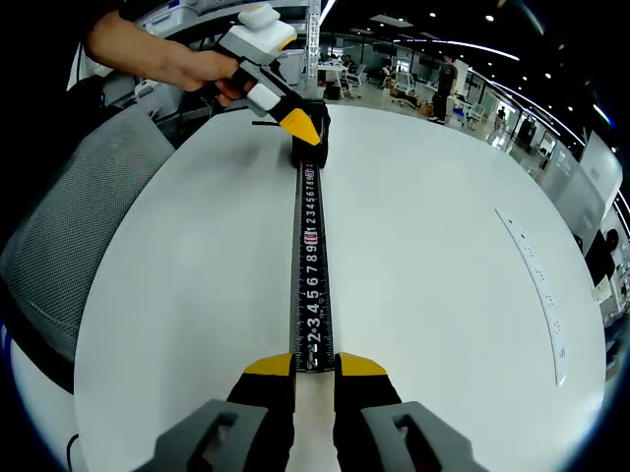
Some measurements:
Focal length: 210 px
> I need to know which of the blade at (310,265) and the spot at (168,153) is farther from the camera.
It's the spot at (168,153).
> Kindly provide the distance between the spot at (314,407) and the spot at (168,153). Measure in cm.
About 48.9 centimeters apart.
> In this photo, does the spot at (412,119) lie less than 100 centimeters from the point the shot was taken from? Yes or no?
yes
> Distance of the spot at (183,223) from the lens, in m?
The camera is 0.196 meters from the spot at (183,223).
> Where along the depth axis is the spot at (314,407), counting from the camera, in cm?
Roughly 11.0 centimeters from the viewpoint.
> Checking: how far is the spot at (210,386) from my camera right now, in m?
0.110 meters.
